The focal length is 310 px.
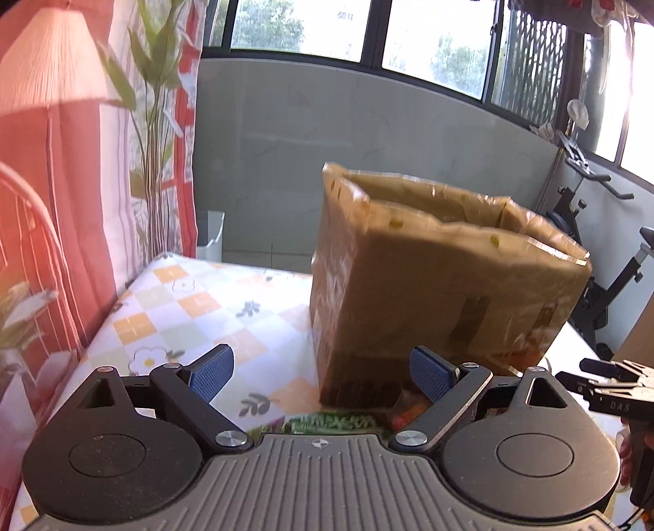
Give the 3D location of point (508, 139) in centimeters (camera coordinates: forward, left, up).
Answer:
(140.0, -107.9, 80.3)

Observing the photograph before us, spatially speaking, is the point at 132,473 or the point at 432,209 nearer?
the point at 132,473

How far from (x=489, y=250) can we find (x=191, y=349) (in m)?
0.353

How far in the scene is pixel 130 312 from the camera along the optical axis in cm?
39.1

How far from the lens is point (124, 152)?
0.387m

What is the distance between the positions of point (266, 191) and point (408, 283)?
4.273 ft

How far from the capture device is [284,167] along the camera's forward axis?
136.8cm

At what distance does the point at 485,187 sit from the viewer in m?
1.551

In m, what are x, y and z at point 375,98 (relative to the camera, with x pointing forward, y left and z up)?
(1.238, -0.247, 0.841)

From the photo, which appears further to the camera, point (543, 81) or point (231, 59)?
point (543, 81)

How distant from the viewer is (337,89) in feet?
3.928

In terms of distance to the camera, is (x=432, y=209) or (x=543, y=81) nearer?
(x=432, y=209)

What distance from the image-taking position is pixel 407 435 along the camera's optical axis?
0.062 meters

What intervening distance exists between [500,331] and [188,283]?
17.98 inches

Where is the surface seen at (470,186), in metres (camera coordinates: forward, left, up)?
(1.537, -0.841, 0.525)

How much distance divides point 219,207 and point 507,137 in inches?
64.57

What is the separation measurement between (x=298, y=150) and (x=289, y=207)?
287mm

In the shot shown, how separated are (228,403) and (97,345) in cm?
20.4

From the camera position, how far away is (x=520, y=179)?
1.538 metres

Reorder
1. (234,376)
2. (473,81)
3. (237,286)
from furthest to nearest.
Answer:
1. (473,81)
2. (237,286)
3. (234,376)

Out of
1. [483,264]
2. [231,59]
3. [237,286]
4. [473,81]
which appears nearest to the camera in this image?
[483,264]

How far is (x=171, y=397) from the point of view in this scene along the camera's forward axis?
7.5cm

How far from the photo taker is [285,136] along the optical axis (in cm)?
128.8
